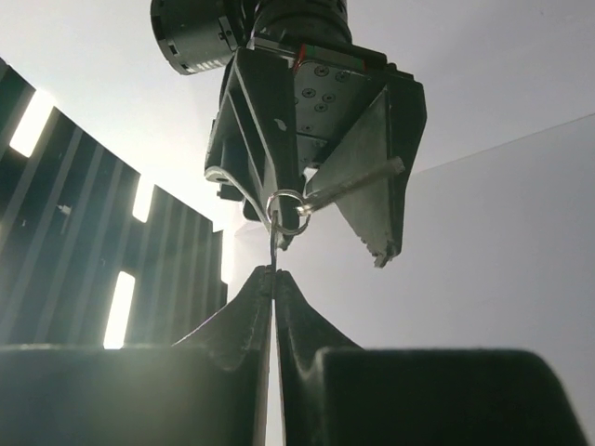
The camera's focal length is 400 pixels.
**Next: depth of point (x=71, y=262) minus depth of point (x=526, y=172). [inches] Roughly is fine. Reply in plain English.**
By about 40 in.

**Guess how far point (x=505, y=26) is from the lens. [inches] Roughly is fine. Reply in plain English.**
I'd say 27 in.

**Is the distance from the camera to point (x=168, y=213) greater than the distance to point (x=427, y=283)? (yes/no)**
yes

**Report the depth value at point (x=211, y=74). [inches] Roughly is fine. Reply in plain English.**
Its depth is about 26 in.

